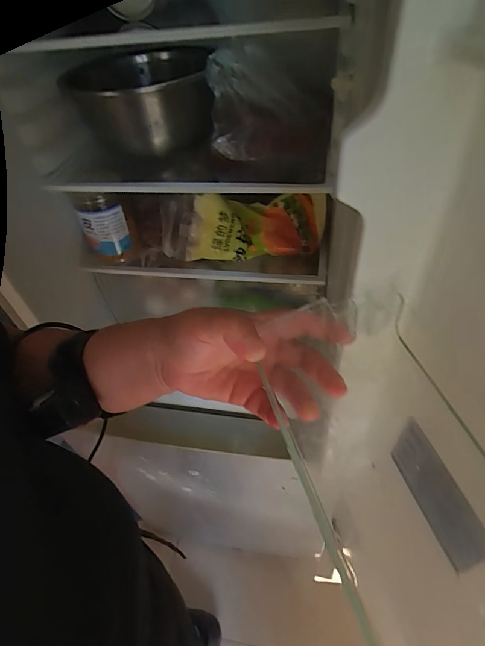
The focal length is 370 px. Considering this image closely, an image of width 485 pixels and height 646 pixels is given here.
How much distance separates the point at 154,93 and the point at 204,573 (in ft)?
3.949

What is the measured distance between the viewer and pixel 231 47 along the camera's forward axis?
436mm

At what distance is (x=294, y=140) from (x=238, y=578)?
3.837 ft

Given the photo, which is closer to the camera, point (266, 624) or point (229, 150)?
point (229, 150)

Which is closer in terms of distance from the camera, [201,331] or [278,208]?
[201,331]

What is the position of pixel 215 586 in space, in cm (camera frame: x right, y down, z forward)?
(-8.0, 76.8, 107.9)

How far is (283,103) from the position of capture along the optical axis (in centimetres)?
48.4

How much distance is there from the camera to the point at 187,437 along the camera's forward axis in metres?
0.611

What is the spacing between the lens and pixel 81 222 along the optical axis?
575 millimetres

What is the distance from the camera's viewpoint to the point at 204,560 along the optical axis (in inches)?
43.44

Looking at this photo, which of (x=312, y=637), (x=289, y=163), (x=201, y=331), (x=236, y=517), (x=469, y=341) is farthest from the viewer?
(x=312, y=637)

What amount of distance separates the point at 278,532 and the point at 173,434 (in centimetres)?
45.6

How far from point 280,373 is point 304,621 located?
1122 millimetres

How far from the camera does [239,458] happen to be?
1.968 ft

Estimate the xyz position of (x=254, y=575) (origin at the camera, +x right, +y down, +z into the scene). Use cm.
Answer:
(3.5, 75.1, 110.0)

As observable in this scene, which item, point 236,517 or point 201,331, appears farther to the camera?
point 236,517

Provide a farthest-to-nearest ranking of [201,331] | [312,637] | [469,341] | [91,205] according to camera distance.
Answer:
[312,637], [91,205], [469,341], [201,331]

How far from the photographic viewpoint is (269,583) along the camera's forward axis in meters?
1.091

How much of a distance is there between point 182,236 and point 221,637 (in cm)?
109.2

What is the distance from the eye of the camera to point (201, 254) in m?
0.597

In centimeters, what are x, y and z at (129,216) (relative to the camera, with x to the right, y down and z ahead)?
(-18.3, -17.3, 60.0)

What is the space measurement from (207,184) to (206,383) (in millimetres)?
293

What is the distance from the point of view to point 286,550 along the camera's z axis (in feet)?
3.341
